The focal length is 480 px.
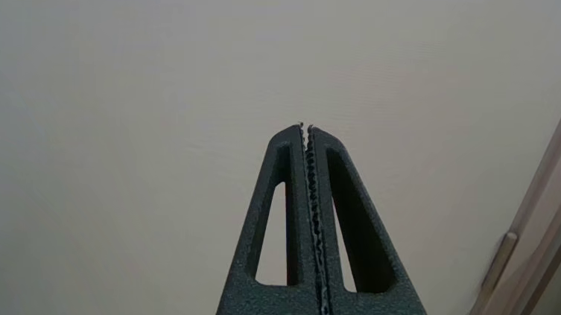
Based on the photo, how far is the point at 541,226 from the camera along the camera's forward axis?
0.70m

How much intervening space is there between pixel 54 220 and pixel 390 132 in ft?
1.40

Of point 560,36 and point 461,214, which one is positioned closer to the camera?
point 560,36

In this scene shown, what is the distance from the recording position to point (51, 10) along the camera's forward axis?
1.432ft

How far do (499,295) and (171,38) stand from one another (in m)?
0.67

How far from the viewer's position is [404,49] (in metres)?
0.51

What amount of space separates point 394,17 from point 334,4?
6.3 centimetres

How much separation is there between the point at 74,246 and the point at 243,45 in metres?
0.35

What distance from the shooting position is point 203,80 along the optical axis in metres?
0.50

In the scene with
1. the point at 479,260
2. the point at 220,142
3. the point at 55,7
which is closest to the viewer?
the point at 55,7

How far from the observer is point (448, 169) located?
62.0cm

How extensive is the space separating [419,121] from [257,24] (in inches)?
8.85

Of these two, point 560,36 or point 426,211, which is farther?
point 426,211

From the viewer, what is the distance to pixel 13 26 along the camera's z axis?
0.44 metres

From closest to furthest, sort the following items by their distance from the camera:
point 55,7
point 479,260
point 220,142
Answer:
point 55,7
point 220,142
point 479,260

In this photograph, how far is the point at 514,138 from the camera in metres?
0.60

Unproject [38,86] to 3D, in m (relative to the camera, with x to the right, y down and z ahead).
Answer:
(-0.247, -0.073, 0.478)

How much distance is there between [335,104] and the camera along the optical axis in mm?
539

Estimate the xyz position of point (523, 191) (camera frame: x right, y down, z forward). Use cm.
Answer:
(32.8, 4.7, 66.5)

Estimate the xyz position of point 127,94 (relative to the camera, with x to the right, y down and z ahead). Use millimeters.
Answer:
(-161, -66, 497)

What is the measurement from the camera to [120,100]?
0.50 metres

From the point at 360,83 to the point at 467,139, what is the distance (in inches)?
6.52

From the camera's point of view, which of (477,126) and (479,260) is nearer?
(477,126)
